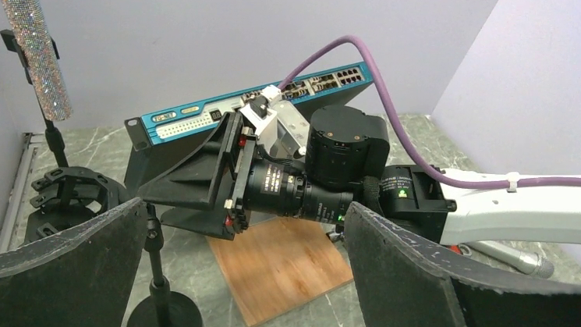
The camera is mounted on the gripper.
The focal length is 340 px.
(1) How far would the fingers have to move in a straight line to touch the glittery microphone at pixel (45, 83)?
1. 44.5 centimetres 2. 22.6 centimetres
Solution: 1
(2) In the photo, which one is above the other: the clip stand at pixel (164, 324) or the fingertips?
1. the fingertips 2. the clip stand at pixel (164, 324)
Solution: 1
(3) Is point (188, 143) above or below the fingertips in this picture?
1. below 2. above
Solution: 2
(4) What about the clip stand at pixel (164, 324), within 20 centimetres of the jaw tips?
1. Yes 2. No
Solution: 2
